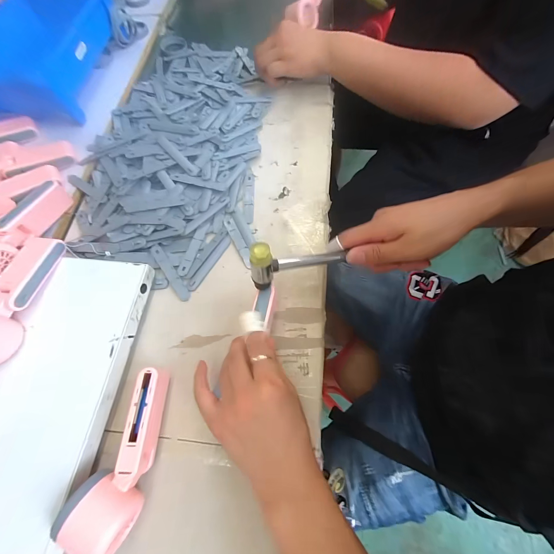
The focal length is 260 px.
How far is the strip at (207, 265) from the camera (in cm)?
37.9
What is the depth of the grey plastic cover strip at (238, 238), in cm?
38.9
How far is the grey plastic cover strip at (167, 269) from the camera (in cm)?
36.9
